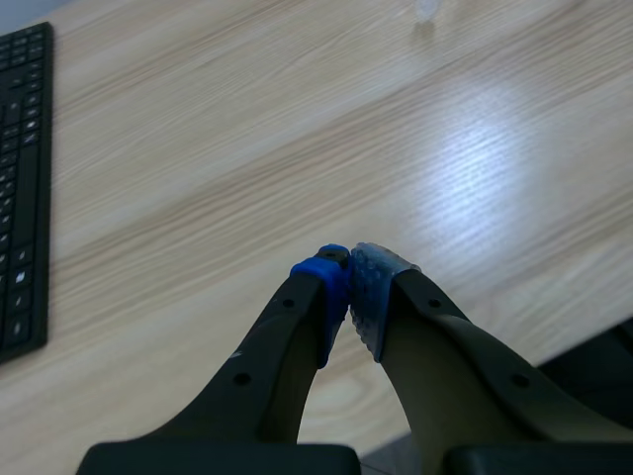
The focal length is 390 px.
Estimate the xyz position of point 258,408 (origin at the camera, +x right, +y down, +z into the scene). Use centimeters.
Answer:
(-1.0, 2.7, 6.4)

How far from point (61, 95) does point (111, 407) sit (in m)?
0.330

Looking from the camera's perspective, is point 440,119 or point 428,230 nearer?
point 428,230

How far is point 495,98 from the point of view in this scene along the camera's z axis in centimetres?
26.0

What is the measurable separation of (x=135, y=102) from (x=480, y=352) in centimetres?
37.6

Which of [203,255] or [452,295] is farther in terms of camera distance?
[203,255]

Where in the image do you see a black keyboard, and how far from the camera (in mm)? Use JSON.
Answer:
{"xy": [22, 198], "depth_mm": 308}

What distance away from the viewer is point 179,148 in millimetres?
310

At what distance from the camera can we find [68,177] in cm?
32.5

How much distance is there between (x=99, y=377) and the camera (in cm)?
23.2

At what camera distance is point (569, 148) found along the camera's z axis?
230mm

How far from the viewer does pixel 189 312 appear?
23.8 centimetres

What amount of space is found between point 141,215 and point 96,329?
8.6 centimetres

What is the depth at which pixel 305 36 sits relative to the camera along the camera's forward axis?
34.1cm

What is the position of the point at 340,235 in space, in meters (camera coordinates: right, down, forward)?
(0.013, -0.007, 0.239)

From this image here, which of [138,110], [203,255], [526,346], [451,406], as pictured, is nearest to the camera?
[451,406]

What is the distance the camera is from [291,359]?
81 millimetres

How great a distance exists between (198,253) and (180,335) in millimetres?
55
